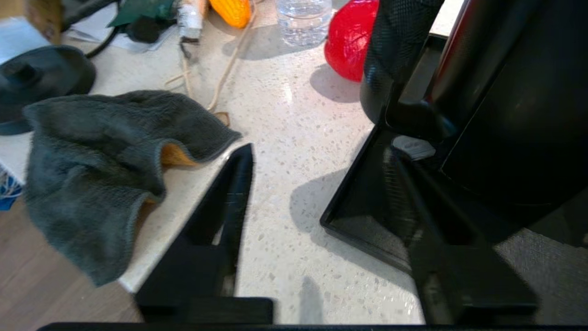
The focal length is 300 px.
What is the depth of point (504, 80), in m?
0.157
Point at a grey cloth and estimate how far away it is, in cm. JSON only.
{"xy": [101, 152], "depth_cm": 25.3}
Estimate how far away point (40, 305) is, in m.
1.021
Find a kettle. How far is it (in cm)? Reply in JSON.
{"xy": [506, 101], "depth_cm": 16.4}
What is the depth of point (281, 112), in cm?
29.3
